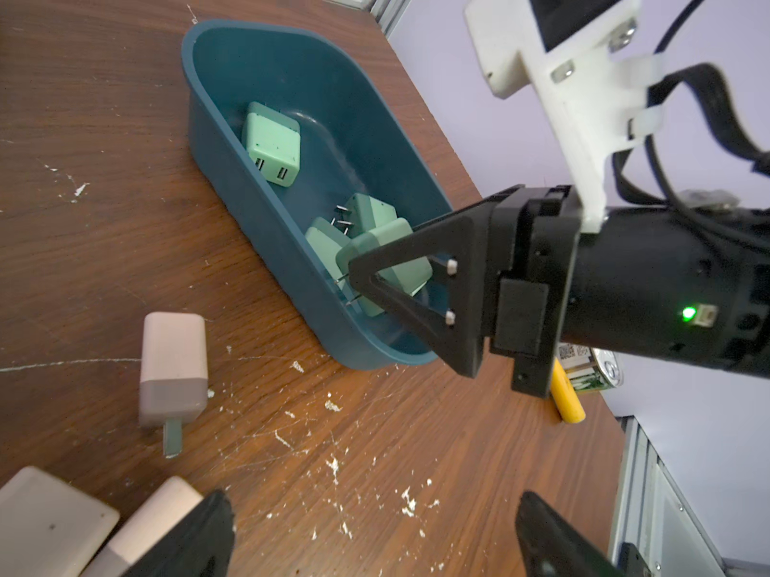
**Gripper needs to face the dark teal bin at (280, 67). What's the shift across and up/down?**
2.8 inches to the left / 5.3 inches up

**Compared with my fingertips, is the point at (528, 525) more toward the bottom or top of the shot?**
bottom

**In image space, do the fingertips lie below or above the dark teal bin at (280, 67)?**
below

